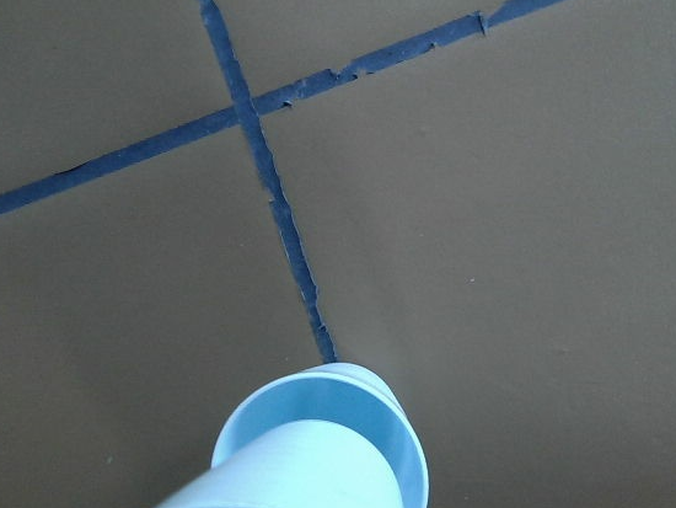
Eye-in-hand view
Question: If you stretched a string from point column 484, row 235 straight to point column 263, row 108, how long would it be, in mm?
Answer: ~127 millimetres

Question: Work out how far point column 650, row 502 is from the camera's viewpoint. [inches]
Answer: ~10.4 inches

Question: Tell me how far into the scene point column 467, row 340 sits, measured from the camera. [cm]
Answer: ~27.4 centimetres

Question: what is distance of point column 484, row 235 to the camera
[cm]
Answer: ~27.5 centimetres

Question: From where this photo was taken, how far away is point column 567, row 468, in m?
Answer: ~0.268 metres

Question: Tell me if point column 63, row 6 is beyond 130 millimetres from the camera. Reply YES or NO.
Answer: YES

